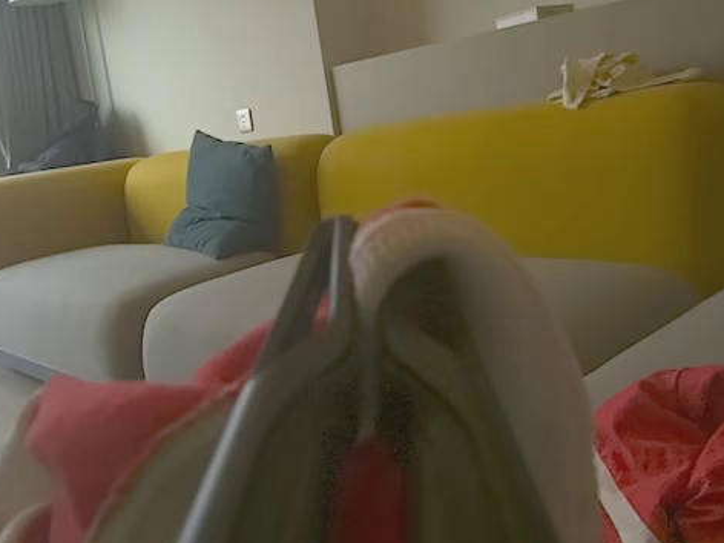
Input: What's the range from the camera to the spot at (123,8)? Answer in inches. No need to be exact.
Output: 126in
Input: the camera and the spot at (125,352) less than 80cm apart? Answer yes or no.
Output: no
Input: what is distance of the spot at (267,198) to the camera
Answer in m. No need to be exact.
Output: 2.08m
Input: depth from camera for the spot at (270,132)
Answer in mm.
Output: 2662mm
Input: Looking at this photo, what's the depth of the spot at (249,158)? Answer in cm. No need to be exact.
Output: 208cm
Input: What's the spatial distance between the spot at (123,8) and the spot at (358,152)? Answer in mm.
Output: 1830mm
